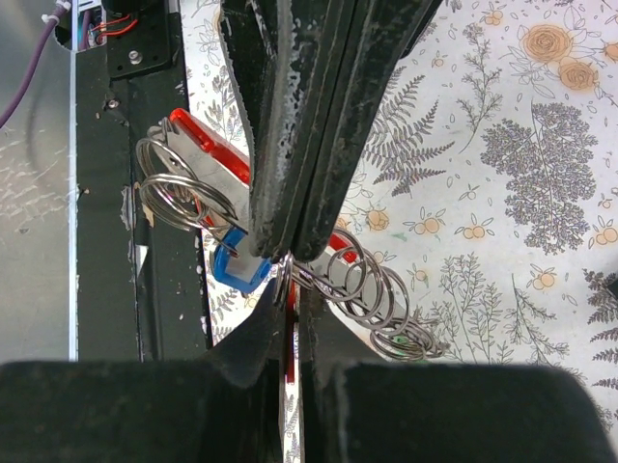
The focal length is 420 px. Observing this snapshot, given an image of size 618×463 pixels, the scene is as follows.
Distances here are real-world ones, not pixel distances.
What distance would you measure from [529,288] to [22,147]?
0.501 m

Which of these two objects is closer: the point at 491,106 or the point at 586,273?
the point at 586,273

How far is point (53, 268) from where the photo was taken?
1.259ft

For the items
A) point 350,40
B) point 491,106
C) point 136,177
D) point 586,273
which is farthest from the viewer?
point 136,177

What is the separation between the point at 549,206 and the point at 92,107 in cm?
44.2

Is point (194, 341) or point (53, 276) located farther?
point (53, 276)

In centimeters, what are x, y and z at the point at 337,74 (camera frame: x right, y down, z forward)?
(0.5, -2.9, 7.8)

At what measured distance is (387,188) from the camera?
0.361m

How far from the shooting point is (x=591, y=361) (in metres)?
0.303

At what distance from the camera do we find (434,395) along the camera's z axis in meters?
0.032

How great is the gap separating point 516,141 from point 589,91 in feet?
0.250

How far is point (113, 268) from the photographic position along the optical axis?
374 millimetres

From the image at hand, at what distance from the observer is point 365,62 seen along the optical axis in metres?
0.077

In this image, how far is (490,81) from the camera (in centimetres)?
37.4

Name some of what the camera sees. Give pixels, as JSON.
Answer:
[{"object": "keys", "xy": [238, 271]}]

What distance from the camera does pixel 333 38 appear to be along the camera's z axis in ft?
0.248

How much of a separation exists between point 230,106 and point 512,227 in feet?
0.904

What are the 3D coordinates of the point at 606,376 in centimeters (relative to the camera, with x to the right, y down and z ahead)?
(21.1, 10.3, 29.9)
